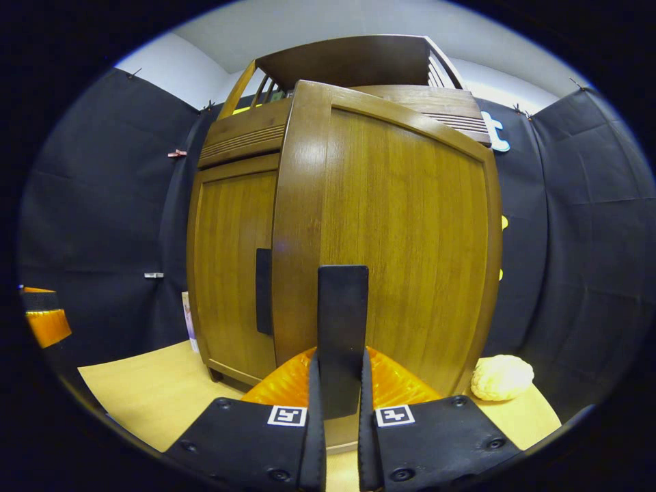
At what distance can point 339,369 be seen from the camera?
0.12m

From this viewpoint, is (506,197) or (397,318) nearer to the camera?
(397,318)

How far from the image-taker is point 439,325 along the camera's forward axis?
19.4 cm

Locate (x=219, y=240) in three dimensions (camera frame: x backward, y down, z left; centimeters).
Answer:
(-41.5, -1.3, 22.5)

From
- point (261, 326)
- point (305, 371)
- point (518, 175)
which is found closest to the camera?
point (305, 371)

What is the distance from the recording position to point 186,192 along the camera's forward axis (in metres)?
0.92

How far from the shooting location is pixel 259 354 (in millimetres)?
394

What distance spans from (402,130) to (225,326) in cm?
50.6

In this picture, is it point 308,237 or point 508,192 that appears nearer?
point 308,237

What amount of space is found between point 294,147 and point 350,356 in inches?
6.60

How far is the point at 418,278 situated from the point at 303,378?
0.464 ft

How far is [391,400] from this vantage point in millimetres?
71

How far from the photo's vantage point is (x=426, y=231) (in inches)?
7.46

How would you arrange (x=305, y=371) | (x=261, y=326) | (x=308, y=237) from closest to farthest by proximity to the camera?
(x=305, y=371) < (x=308, y=237) < (x=261, y=326)

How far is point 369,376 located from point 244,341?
1.299 ft

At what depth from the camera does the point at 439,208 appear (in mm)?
191

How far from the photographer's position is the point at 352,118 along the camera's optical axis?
166 mm

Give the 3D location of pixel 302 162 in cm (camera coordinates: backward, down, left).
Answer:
(-15.1, -7.0, 1.9)

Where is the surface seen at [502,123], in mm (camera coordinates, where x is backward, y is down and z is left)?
(-610, -654, -784)

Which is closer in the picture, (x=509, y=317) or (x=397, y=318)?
(x=397, y=318)

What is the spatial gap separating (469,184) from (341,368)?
0.767 ft

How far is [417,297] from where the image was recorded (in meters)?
0.19

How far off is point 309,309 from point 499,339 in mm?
992
